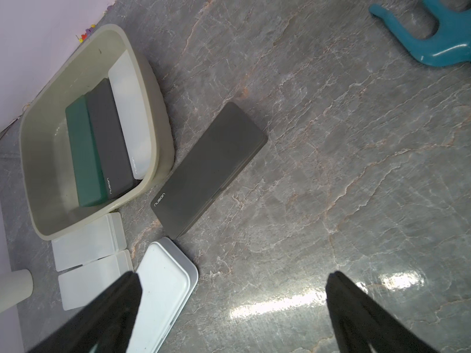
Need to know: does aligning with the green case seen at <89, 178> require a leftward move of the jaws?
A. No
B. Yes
B

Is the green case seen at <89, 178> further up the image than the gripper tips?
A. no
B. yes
B

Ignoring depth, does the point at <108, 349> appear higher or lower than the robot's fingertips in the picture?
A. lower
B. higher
A

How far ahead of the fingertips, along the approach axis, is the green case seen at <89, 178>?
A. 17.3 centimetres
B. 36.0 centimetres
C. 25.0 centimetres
C

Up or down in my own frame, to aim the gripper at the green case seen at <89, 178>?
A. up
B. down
B

